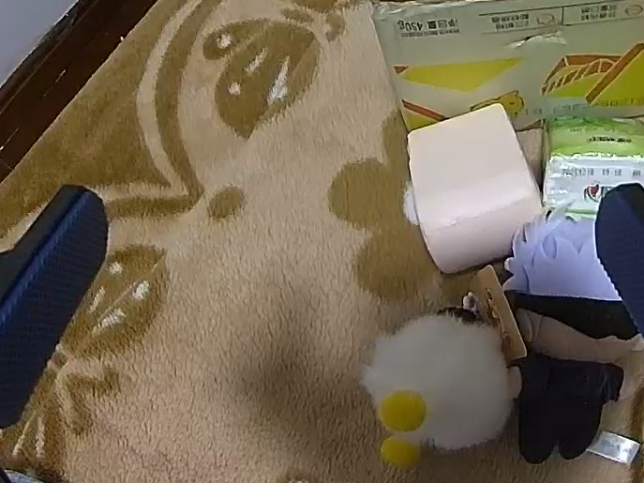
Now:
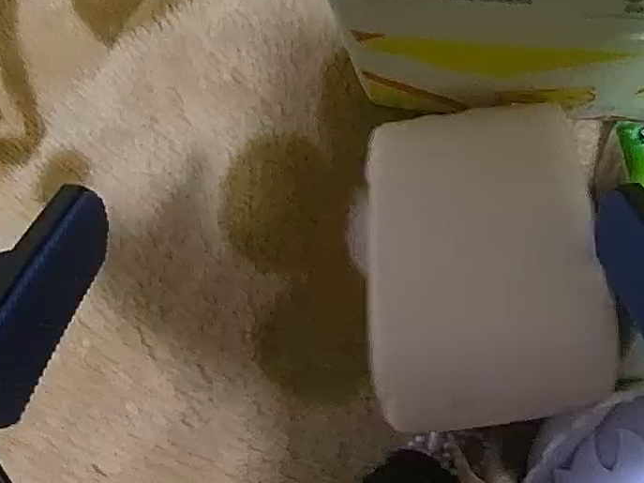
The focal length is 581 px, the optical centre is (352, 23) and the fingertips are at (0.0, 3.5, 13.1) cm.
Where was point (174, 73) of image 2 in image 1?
[294, 141]
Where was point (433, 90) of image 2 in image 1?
[437, 110]
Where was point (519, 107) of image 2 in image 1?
[482, 108]
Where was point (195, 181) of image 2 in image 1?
[312, 192]
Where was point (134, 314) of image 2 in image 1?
[278, 265]
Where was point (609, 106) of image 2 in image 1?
[537, 110]
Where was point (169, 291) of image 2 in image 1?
[300, 249]
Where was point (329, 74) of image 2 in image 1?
[385, 126]
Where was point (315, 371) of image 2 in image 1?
[390, 281]
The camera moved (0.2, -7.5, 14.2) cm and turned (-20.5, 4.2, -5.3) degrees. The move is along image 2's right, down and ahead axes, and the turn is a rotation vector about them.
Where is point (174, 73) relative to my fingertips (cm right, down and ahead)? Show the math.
In image 1: (294, 141)
Lens distortion: small
Corrected for the turn = (294, 141) rotated by (20.5, -4.2, 5.3) degrees = (250, -77)
Shift in y = -77 - 73 = -150 px
Pixels from centre = -77 - 23 = -100 px
Depth = (focal length · move down - pixels from centre · move ahead) / shift = (581 · (-7.5) - (-100) · 14.2) / (-150) = (-4357.5 - (-1420)) / (-150) = -2937.5 / (-150) = 19.6 cm
Right of the camera ≈ -6.2 cm
Down from the camera ≈ 1.8 cm
Offset = (right, down, depth) - fingertips = (-6.2, 1.8, 19.6) - (0.0, 3.5, 13.1) = (-6.2, -1.7, 6.5) cm
Would closing now pinch that exact spot? no
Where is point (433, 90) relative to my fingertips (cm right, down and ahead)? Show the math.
In image 1: (437, 110)
Lens distortion: small
Corrected for the turn = (437, 110) rotated by (20.5, -4.2, 5.3) degrees = (395, -94)
Shift in y = -94 - 90 = -184 px
Pixels from centre = -94 - 23 = -117 px
Depth = (focal length · move down - pixels from centre · move ahead) / shift = (581 · (-7.5) - (-117) · 14.2) / (-184) = (-4357.5 - (-1661.4)) / (-184) = -2696.1 / (-184) = 14.7 cm
Right of the camera = (x - centre x) · depth / focal length = (433 - 352) · 14.7 / 581 = 2.0 cm
Down from the camera = (y - centre y) · depth / focal length = (90 - 23) · 14.7 / 581 = 1.7 cm
Offset = (right, down, depth) - fingertips = (2.0, 1.7, 14.7) - (0.0, 3.5, 13.1) = (2.0, -1.8, 1.6) cm
Would closing now pinch that exact spot? no
